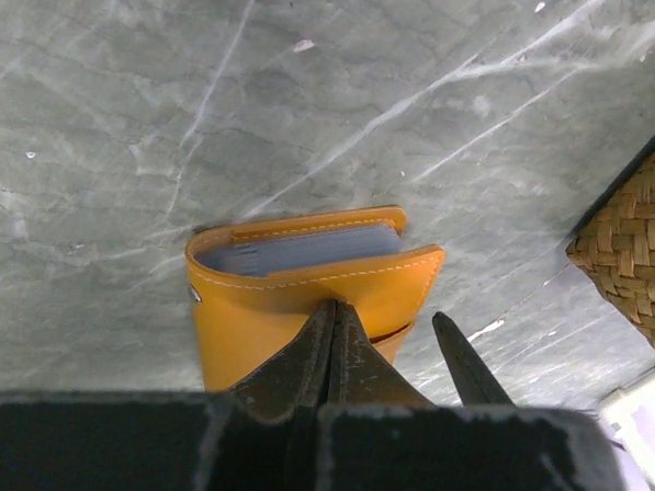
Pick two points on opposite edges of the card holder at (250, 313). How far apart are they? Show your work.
Physical size: about 7.9 cm
Edge pixels: (192, 312), (436, 274)
Apparent size = sqrt((436 - 192)^2 + (312 - 274)^2) = 247 px
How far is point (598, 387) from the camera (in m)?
0.577
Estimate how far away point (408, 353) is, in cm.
26.8
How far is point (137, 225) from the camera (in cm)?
12.8
